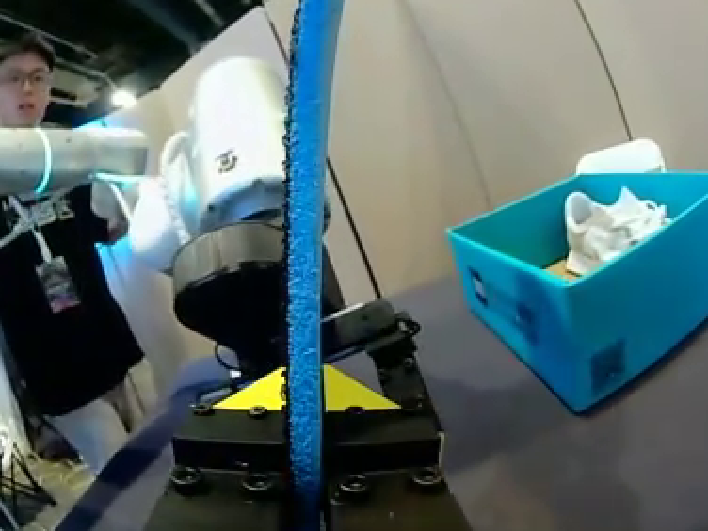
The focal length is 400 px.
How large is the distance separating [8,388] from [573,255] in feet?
10.761

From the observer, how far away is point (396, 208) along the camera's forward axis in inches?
66.09

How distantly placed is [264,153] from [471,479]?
12.86 inches

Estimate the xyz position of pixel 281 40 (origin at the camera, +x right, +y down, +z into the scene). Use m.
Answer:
(-0.287, -0.936, 1.446)

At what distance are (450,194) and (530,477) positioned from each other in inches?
61.85

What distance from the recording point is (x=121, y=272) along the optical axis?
188.8cm

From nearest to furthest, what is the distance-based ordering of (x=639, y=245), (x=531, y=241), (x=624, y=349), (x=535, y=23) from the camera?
(x=639, y=245)
(x=624, y=349)
(x=531, y=241)
(x=535, y=23)

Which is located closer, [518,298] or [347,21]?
[518,298]

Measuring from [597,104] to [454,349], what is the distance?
1627mm

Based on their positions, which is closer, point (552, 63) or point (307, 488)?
point (307, 488)

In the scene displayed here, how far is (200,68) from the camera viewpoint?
64.09 inches

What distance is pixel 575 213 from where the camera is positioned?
0.566 m

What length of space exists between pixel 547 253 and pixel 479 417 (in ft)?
1.267

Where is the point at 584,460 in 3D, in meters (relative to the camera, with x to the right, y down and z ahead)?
(0.202, 0.172, 0.271)

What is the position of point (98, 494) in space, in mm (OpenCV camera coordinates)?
(-351, 349, 417)

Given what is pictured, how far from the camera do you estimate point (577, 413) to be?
12.99 inches

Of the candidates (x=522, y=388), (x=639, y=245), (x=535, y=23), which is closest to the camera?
(x=639, y=245)

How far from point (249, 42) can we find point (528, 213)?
1428mm

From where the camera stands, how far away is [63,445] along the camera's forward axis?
1.911 metres

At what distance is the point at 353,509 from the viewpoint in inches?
2.51

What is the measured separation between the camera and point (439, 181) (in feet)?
5.659

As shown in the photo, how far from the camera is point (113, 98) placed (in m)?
5.065

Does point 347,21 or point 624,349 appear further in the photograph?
point 347,21
